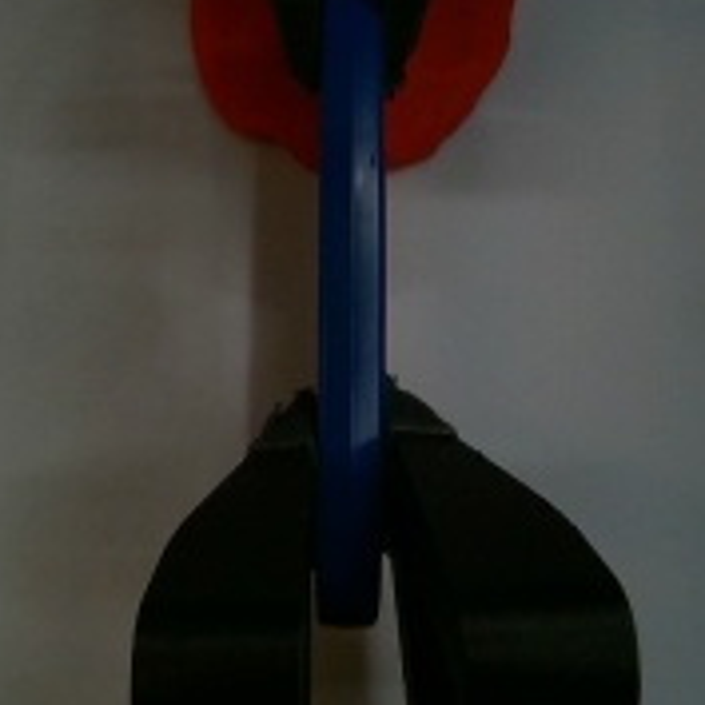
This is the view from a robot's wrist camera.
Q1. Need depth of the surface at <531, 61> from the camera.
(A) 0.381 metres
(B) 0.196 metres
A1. B

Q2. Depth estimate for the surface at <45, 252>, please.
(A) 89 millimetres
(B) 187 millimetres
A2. B

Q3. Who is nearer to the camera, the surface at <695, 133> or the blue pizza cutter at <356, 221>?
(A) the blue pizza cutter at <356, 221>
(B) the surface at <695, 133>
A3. A

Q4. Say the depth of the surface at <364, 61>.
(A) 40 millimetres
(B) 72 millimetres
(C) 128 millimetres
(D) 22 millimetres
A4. C

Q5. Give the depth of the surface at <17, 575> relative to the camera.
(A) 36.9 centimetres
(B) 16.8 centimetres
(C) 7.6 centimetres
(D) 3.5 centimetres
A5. B

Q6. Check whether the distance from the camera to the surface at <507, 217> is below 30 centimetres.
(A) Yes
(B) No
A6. A

